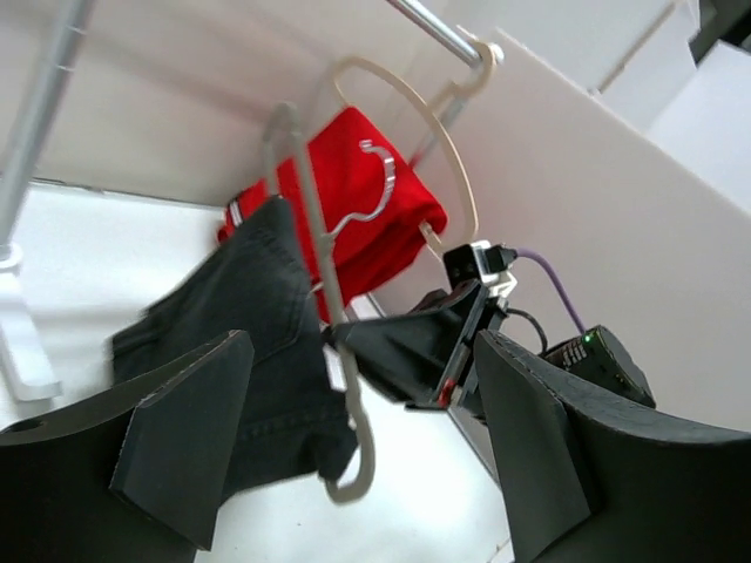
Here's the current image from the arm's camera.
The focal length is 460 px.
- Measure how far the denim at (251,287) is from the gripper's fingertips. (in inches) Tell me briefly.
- The distance separating the denim at (251,287) from the fingertips is 9.1 in.
